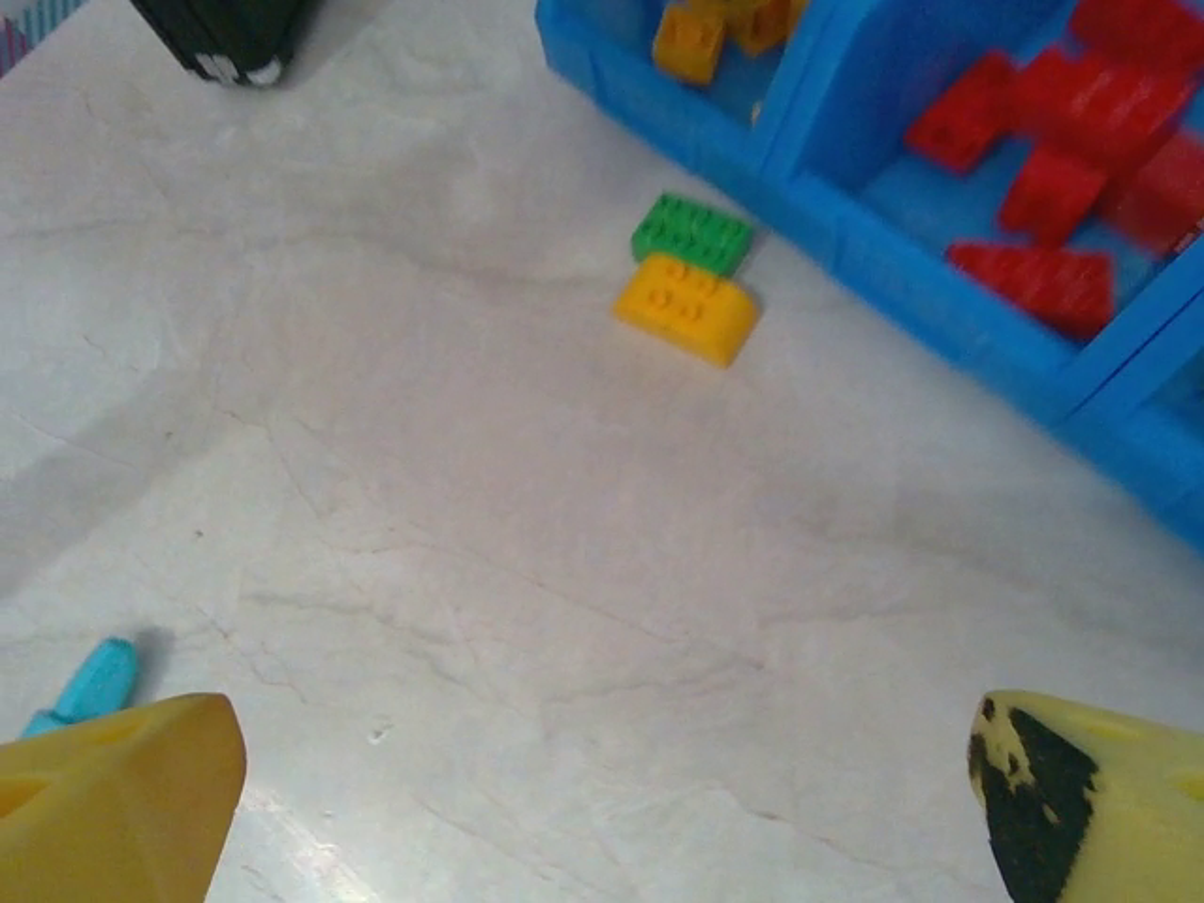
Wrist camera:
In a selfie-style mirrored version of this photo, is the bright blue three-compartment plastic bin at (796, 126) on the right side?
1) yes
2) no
2
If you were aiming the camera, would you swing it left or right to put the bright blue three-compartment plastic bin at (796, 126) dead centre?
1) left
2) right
2
